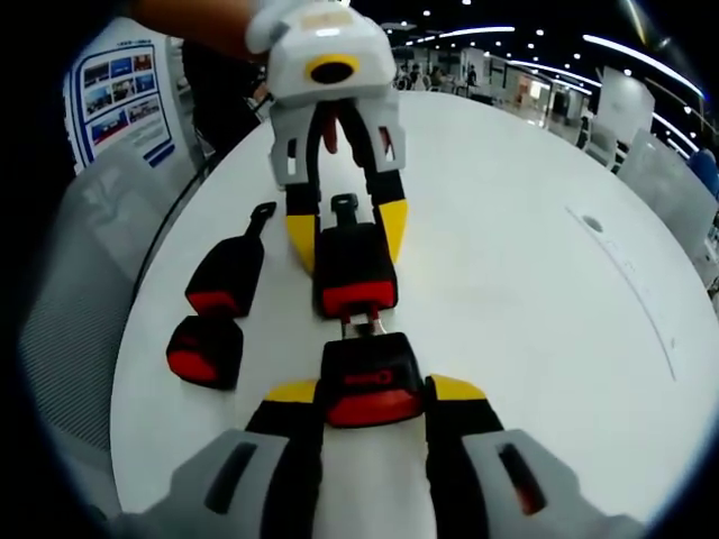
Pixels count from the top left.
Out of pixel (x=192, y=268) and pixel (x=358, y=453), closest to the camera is pixel (x=358, y=453).
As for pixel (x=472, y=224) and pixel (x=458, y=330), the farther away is pixel (x=472, y=224).
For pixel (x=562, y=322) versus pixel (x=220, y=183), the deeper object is pixel (x=220, y=183).
